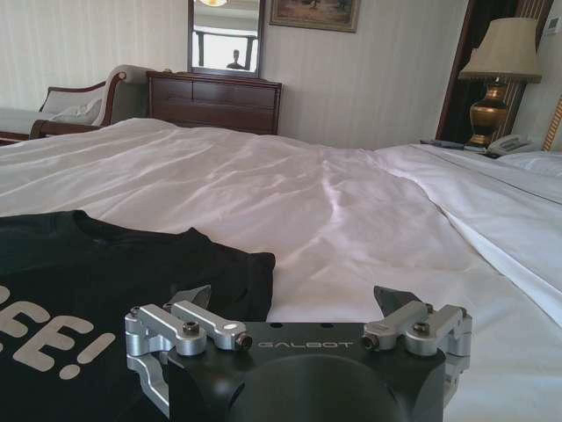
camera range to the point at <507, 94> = 2.11 m
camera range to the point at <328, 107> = 3.40 m
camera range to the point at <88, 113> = 2.86 m
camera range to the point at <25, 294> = 0.32 m
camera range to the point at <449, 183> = 0.79 m
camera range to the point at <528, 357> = 0.32 m
